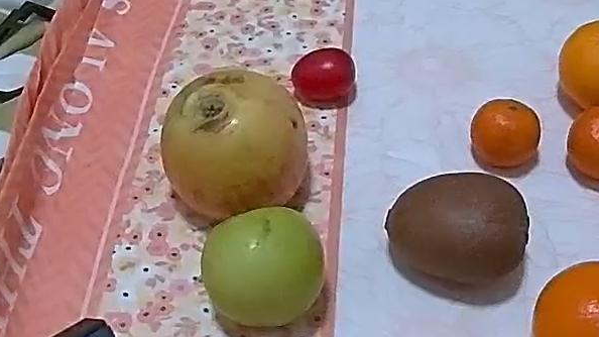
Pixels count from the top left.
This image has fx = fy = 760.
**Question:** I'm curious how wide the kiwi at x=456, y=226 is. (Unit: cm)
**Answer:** Approx. 6.3 cm.

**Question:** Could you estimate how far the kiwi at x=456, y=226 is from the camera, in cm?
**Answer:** Approx. 32.3 cm.

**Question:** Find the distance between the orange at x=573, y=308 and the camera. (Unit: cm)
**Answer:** Approx. 28.7 cm.

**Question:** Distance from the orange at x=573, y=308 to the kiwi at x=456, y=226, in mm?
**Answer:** Approx. 63 mm.

